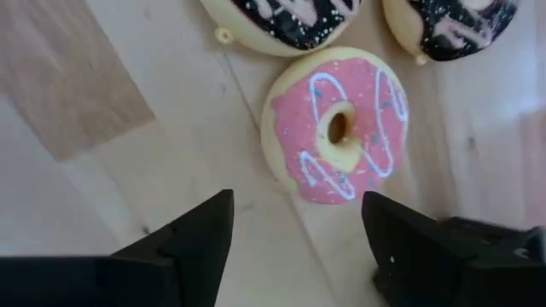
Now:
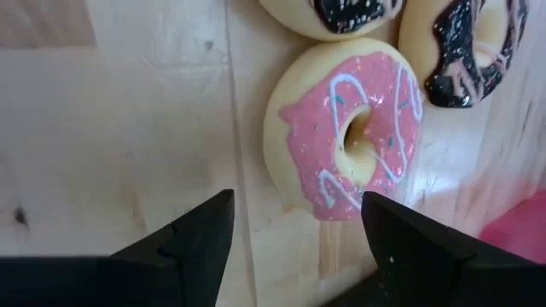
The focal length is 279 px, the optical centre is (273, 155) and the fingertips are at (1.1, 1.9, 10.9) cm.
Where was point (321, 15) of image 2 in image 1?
[290, 44]
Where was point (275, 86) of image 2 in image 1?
[268, 92]
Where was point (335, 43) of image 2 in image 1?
[311, 54]
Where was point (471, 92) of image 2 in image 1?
[474, 38]
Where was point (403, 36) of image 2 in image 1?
[387, 16]
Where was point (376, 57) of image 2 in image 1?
[353, 62]
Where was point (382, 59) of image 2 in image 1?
[359, 63]
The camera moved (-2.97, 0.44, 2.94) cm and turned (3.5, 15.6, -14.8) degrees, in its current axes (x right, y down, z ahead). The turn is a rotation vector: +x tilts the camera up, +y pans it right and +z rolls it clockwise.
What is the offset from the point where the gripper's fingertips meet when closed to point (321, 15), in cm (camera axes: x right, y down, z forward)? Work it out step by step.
In image 1: (290, 44)
Lens distortion: small
Without the rotation = (290, 44) rotated by (-3.5, -15.6, 14.8) degrees = (240, 61)
Parallax in x = 240 − 321 = -81 px
Pixels from centre = 240 − 273 = -33 px
Depth = (focal length × move right − pixels from centre × move ahead) ÷ parallax = (279 × (-2.97) − (-33) × 2.94) ÷ (-81) = (-828.63 − (-97.02)) ÷ (-81) = -731.61 ÷ (-81) = 9.0 cm
Right of the camera = (x − centre x) × depth ÷ focal length = (321 − 273) × 9.0 ÷ 279 = 1.5 cm
Down from the camera = (y − centre y) × depth ÷ focal length = (15 − 155) × 9.0 ÷ 279 = -4.5 cm
From the fingertips = (right, down, depth) − fingertips = (1.5, -4.5, 9.0) − (1.1, 1.9, 10.9) = (0.4, -6.4, -1.9) cm
Would closing now pinch that exact spot? no
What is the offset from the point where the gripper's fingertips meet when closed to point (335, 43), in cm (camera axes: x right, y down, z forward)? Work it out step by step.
In image 1: (311, 54)
Lens distortion: small
Without the rotation = (311, 54) rotated by (-3.5, -15.6, 14.8) degrees = (257, 77)
Parallax in x = 257 − 335 = -78 px
Pixels from centre = 257 − 273 = -16 px
Depth = (focal length × move right − pixels from centre × move ahead) ÷ parallax = (279 × (-2.97) − (-16) × 2.94) ÷ (-78) = (-828.63 − (-47.04)) ÷ (-78) = -781.59 ÷ (-78) = 10.0 cm
Right of the camera = (x − centre x) × depth ÷ focal length = (335 − 273) × 10.0 ÷ 279 = 2.2 cm
Down from the camera = (y − centre y) × depth ÷ focal length = (43 − 155) × 10.0 ÷ 279 = -4.0 cm
From the fingertips = (right, down, depth) − fingertips = (2.2, -4.0, 10.0) − (1.1, 1.9, 10.9) = (1.1, -5.9, -0.9) cm
Would closing now pinch that exact spot? no
